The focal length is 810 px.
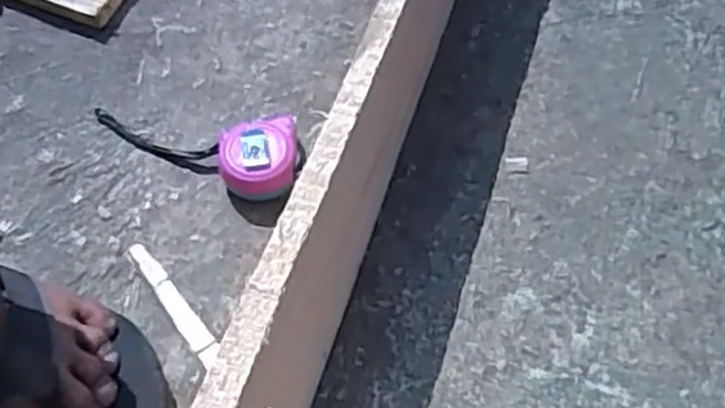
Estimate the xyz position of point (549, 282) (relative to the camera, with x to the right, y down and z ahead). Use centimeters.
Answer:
(12.5, 5.1, 56.6)

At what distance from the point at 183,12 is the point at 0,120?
181 millimetres

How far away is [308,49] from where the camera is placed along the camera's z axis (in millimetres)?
684

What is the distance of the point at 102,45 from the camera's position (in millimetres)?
688

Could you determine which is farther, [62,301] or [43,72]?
[43,72]

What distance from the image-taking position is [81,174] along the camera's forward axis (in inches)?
24.33

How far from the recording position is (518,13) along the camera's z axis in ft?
2.30

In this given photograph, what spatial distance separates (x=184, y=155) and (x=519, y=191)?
25.5 centimetres

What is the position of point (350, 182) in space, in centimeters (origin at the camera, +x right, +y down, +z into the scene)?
(-0.8, -1.5, 51.1)

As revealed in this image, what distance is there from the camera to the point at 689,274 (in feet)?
1.86

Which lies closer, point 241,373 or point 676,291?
point 241,373

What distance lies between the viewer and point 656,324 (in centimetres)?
54.5

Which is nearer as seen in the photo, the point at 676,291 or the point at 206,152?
the point at 676,291

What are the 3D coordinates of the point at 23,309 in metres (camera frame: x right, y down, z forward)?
(-0.212, 0.065, 0.509)

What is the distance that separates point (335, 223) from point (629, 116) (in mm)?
275

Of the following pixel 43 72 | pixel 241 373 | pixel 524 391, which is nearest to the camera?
pixel 241 373

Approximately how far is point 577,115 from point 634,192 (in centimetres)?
7.9

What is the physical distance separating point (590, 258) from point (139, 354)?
0.31 m

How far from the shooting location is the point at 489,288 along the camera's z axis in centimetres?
56.6

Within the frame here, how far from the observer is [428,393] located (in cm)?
53.0

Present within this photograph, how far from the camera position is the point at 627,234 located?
582mm

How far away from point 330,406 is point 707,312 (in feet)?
0.82

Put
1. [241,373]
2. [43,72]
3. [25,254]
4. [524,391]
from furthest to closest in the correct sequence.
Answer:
[43,72] → [25,254] → [524,391] → [241,373]
